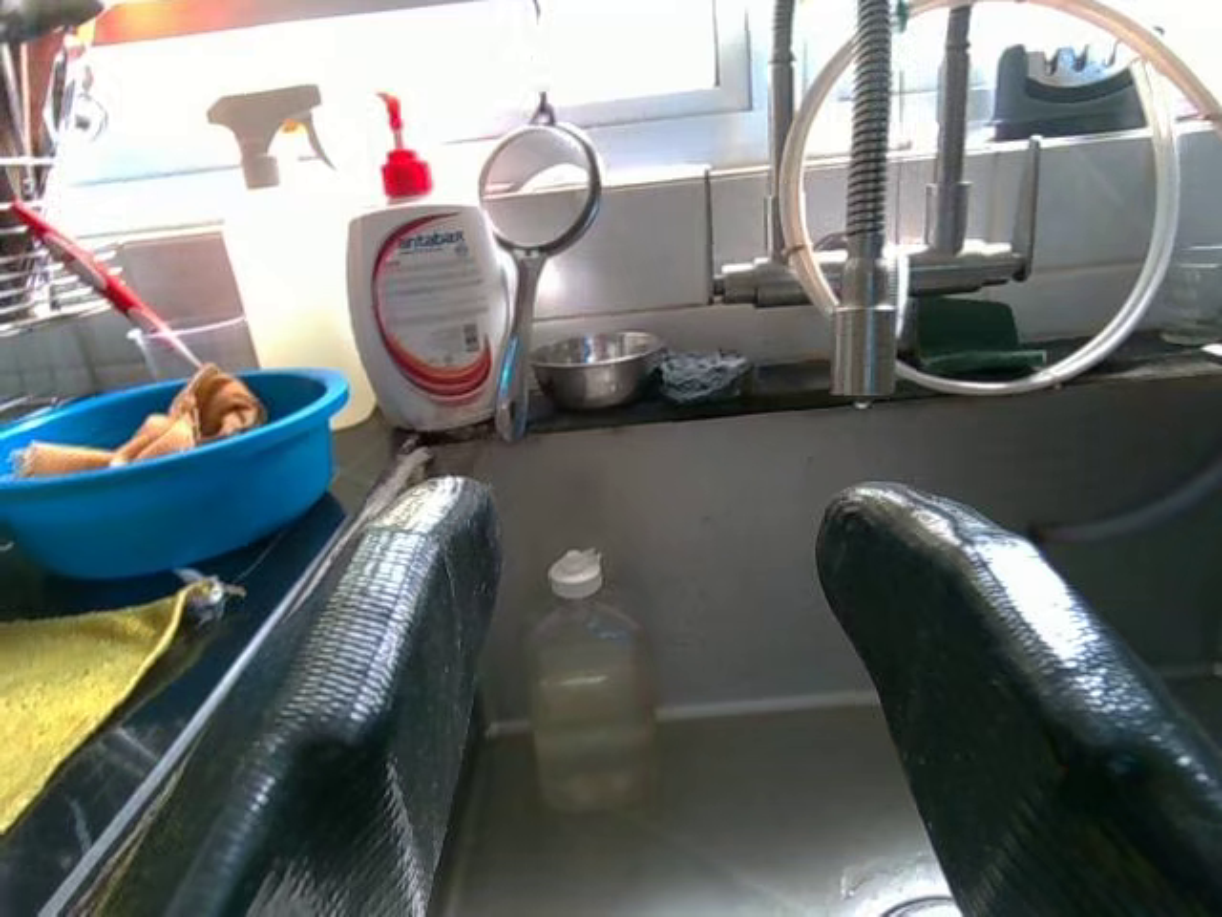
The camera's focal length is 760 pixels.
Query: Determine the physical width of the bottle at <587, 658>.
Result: 76 mm
